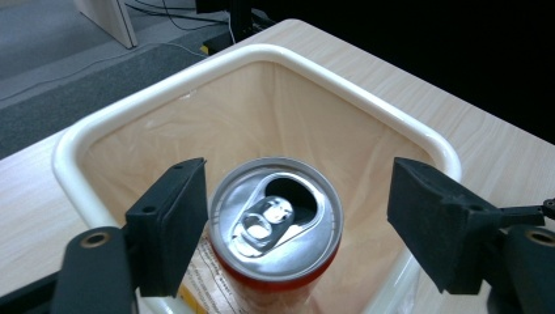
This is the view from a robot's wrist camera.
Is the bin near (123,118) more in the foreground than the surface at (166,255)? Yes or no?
No.
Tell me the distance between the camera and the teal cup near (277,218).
No teal cup in view, so I can't say.
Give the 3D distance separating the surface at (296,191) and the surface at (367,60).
approx 0.407 m
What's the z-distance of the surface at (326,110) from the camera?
I'd estimate 0.201 m.
